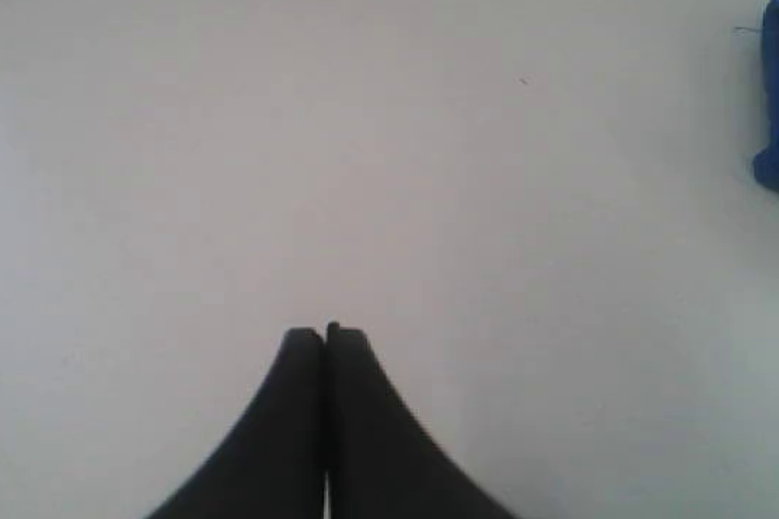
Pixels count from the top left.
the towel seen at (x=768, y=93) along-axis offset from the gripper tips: 25.0 cm
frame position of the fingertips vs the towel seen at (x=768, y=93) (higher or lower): lower
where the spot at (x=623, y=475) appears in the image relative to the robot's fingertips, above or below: below
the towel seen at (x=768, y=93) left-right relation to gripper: right
